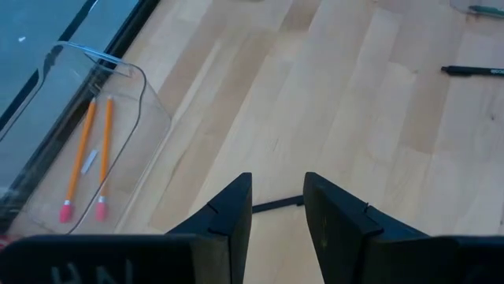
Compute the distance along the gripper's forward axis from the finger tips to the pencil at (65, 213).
about 0.211 m
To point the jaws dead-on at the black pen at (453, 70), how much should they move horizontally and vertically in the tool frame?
right 0.293 m, then up 0.030 m
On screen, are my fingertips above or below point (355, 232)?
above
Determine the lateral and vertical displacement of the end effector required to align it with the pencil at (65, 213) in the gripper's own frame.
left 0.284 m, then down 0.163 m
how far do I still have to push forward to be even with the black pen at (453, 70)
about 0.304 m
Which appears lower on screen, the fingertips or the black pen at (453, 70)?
the fingertips
